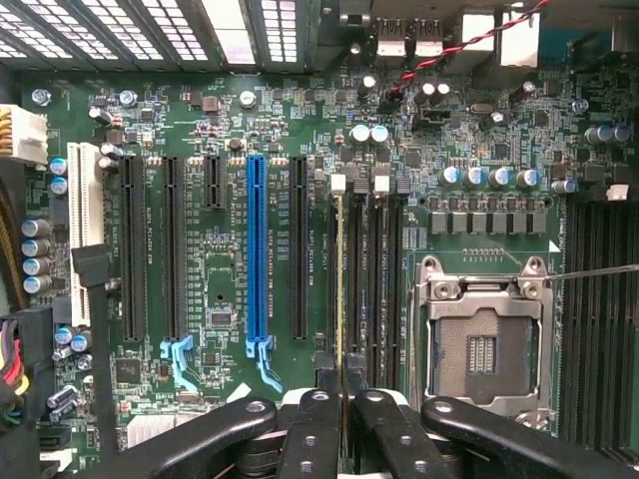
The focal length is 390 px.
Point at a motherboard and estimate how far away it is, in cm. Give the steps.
Location: (290, 224)
Edges: (32, 272), (565, 259)
Size in the image = √((565 - 32)² + (272 - 259)²) = 533 px
True size ≈ 26.9 cm
Depth = focal length · true size / size in the image = 390 · 26.9 / 533 = 19.7 cm
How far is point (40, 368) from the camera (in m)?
0.182
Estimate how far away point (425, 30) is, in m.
0.180
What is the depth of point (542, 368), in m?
0.206
